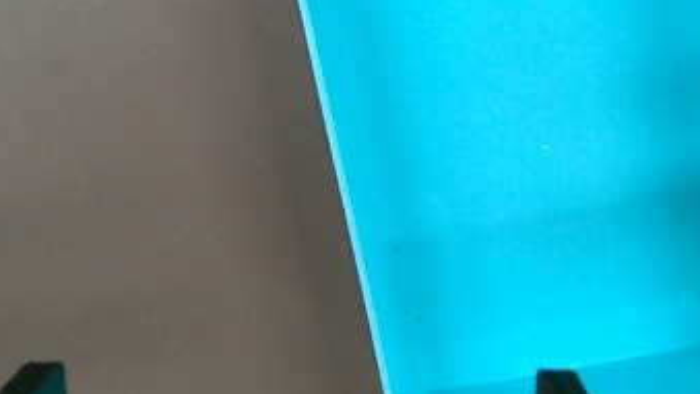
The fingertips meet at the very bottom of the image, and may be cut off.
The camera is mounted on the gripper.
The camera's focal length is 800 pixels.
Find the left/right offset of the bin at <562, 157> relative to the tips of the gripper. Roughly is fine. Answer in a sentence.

The sideways correction needed to align the end effector with the bin at <562, 157> is 6 inches right.

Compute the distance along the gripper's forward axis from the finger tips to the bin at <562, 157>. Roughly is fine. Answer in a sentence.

Projected onto the approach axis, the distance from the fingertips to the bin at <562, 157> comes to 14 inches.

